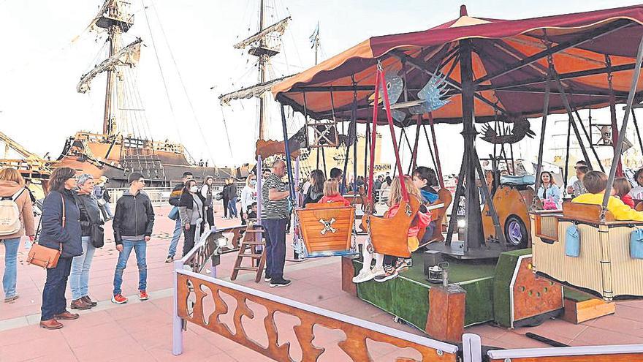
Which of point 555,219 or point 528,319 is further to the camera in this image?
point 528,319

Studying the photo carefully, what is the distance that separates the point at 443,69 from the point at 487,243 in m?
3.28

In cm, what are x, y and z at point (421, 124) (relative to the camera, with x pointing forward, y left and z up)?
(748, -188, 105)

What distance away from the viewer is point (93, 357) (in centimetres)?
360

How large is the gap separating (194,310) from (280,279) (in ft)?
8.71

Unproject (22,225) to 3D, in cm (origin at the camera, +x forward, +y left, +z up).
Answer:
(569, 427, -64)

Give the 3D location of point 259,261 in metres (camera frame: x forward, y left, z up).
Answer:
(7.00, 1.09, -1.41)

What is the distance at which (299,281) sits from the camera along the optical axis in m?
6.38

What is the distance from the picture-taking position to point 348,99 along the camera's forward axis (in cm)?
791

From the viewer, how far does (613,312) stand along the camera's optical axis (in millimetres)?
4559

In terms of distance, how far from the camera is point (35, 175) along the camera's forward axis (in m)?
31.3

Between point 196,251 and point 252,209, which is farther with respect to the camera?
point 252,209

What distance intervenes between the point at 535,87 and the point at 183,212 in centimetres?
687

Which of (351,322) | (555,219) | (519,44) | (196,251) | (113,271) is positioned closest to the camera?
(351,322)

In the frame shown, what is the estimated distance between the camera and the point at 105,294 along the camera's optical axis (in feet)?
18.8

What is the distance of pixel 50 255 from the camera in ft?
14.0

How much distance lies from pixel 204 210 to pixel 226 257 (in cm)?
119

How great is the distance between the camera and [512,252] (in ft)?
13.7

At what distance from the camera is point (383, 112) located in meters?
8.27

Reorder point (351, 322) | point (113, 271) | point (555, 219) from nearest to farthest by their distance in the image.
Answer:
point (351, 322) → point (555, 219) → point (113, 271)

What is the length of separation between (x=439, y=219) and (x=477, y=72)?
324 cm

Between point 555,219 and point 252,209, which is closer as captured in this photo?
point 555,219

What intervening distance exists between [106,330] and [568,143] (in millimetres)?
6874
